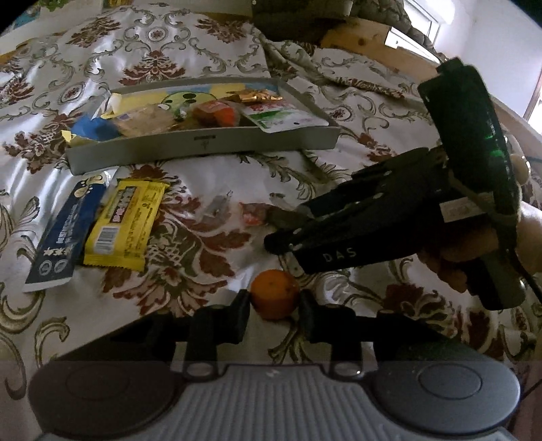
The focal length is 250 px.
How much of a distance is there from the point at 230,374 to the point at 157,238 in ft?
0.547

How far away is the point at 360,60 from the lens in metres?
0.541

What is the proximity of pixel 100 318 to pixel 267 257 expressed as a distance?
14.1cm

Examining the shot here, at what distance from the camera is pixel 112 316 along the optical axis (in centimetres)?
13.0

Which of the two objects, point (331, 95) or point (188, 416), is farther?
point (331, 95)

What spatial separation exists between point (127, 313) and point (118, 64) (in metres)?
0.589

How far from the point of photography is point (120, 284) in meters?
0.150

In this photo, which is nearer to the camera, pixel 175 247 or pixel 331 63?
pixel 175 247

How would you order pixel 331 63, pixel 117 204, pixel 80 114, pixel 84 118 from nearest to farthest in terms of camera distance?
pixel 117 204 → pixel 84 118 → pixel 80 114 → pixel 331 63

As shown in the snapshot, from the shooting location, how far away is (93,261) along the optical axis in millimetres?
154

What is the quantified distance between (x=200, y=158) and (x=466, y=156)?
26.9cm

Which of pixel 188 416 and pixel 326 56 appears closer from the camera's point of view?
pixel 188 416

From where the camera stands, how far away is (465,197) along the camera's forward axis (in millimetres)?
98

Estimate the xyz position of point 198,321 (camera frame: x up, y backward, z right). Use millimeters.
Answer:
(-33, -88, -29)

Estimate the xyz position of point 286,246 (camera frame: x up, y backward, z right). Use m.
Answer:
(-0.009, -0.195, 0.009)

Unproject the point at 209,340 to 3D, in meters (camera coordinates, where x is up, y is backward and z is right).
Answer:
(-0.035, -0.077, -0.022)

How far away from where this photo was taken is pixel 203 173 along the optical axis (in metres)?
0.266

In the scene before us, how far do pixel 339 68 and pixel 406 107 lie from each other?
241mm

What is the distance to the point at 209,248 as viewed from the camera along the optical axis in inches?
8.01

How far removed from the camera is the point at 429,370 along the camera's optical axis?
0.167 feet

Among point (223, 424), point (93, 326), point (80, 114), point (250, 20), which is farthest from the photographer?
point (250, 20)

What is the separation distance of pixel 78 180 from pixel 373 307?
1.051 feet

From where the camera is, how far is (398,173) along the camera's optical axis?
16.6 centimetres
